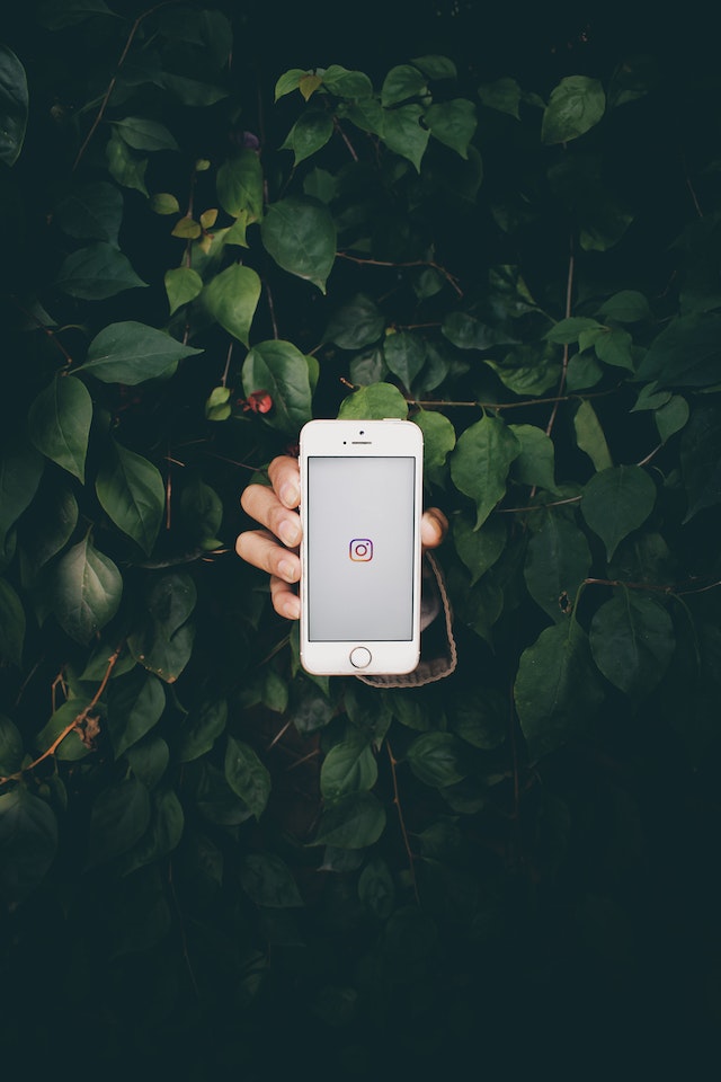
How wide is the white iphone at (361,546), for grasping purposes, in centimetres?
5.9 centimetres.
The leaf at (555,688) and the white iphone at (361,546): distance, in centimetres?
11.9 centimetres.
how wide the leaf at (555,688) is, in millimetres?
43 millimetres.
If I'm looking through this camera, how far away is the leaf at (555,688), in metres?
0.456 metres.
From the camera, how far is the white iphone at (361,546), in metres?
0.467 metres.
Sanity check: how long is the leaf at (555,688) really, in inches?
2.7 inches.
